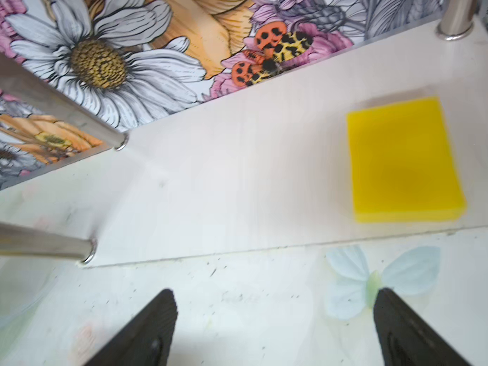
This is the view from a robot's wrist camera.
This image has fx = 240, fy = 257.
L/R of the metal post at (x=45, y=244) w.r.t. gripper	left
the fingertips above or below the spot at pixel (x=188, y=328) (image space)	above
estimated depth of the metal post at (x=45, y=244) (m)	0.269
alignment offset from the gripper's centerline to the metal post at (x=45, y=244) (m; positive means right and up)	(-0.263, -0.108)
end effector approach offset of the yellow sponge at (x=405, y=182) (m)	0.087
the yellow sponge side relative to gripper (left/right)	right
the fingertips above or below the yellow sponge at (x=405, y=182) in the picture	below
